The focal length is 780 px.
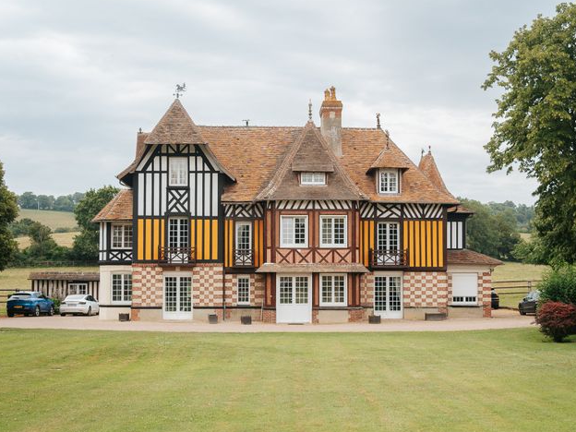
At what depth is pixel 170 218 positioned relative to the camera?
35301 millimetres

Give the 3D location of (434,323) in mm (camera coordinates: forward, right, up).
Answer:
(33171, 6220, -4571)

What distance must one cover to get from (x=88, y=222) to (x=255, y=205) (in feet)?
134

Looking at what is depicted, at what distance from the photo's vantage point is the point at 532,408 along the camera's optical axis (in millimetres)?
12919

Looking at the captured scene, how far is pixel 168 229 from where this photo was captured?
116 ft

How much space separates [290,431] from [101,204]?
2659 inches

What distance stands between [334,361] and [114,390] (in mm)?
6182

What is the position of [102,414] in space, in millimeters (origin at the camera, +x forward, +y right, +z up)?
(12467, -2952, -3173)

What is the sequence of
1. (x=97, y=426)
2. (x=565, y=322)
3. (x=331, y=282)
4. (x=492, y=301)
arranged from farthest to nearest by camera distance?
1. (x=492, y=301)
2. (x=331, y=282)
3. (x=565, y=322)
4. (x=97, y=426)

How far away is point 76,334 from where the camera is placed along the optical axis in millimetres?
26624

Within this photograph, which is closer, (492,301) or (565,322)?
(565,322)

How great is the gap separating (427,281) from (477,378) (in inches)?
792

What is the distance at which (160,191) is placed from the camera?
3524 cm

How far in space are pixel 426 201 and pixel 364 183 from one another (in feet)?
9.97

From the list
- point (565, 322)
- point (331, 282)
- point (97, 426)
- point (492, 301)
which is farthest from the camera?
point (492, 301)

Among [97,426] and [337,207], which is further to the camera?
[337,207]

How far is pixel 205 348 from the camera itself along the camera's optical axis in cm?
2220

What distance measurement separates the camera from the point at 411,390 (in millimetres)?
14699

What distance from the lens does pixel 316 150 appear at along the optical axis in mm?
34899

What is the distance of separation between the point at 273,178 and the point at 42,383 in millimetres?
21239

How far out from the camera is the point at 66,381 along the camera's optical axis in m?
15.9

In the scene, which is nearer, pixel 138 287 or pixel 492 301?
pixel 138 287

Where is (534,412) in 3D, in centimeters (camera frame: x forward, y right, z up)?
(1261, 398, -317)
